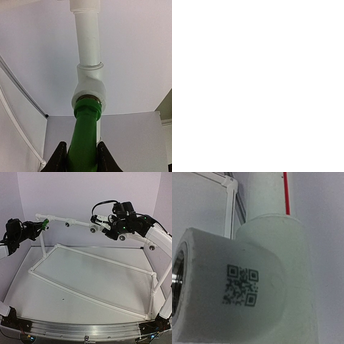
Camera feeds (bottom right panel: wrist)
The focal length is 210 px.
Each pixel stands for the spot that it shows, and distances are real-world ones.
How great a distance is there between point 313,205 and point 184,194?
336mm

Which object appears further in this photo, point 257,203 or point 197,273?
point 257,203

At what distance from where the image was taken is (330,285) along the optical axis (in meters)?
0.440

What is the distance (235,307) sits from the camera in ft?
0.206

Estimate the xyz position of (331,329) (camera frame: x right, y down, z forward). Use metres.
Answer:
(0.156, 0.152, 0.412)

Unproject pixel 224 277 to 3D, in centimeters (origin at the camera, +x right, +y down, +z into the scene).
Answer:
(-1.0, 0.6, 6.1)

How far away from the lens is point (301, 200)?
0.514 m

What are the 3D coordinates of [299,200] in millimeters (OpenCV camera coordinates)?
(104, -148, 518)

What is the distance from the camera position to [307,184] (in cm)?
49.5

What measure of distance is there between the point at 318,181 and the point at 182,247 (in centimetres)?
47.8

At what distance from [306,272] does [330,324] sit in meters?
0.387

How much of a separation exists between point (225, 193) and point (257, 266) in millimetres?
595

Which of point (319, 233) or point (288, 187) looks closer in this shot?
point (288, 187)

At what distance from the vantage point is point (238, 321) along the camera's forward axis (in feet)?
0.212

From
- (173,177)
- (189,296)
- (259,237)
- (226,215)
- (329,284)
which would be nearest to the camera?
(189,296)

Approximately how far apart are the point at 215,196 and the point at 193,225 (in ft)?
0.428

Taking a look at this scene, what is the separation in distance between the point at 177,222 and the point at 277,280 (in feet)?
1.558

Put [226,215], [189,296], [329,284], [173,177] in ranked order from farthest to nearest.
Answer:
[226,215], [173,177], [329,284], [189,296]

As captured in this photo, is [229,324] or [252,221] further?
[252,221]

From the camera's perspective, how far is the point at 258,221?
87mm

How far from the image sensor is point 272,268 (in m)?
0.075

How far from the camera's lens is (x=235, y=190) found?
62.0 centimetres

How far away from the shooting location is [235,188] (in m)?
0.618
